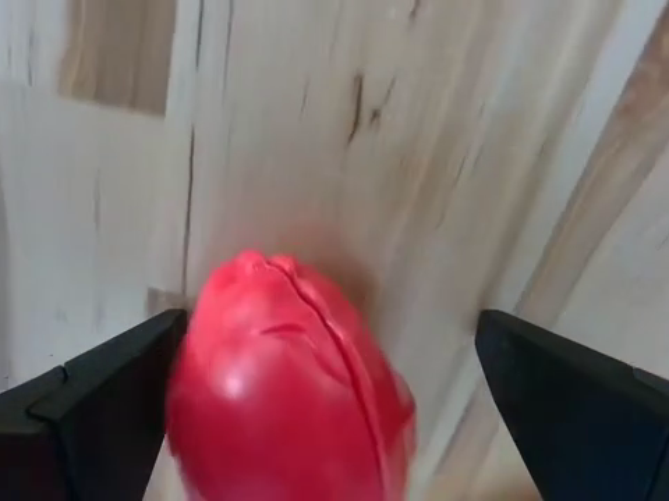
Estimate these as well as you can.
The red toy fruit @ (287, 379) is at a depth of 8 cm.
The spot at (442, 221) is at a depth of 10 cm.
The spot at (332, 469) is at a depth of 8 cm.
